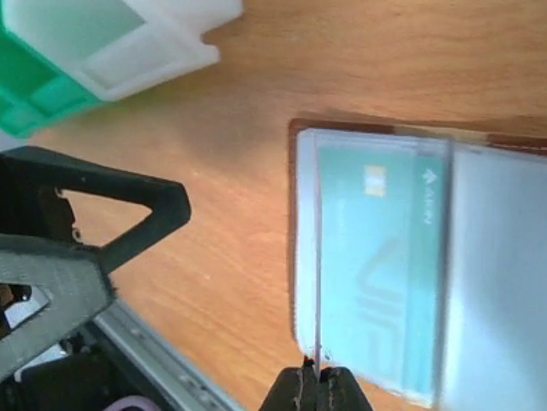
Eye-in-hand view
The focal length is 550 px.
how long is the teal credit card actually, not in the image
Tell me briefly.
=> Around 9.0 cm, longest side.
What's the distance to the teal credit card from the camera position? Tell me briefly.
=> Looks like 19.3 cm.
